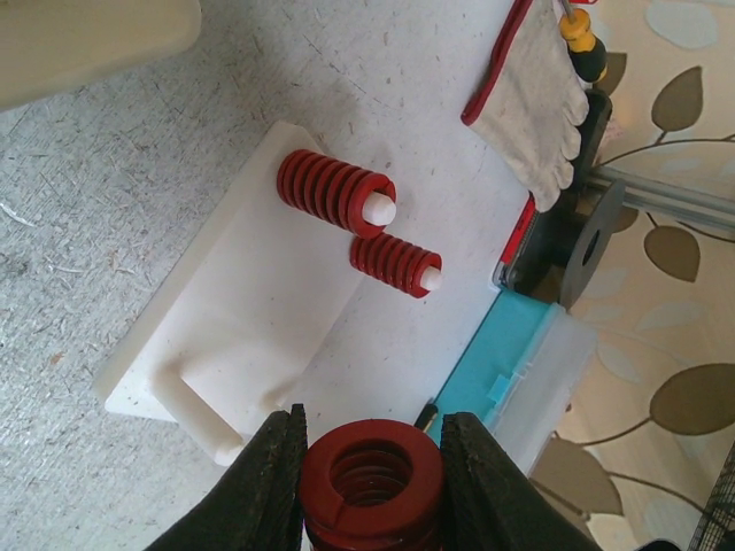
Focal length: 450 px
> How far in front of the end effector tip, along its axis, is the large spring at column 348, row 195 in centimetres? Number only.
12.0
> My camera shows the large spring at column 348, row 195; should I move up or down in this frame to point straight at it?
up
> how much left or right till im lined up with the large spring at column 348, row 195
Give it in centimetres. Number only. Use signs: + is right.
-1.3
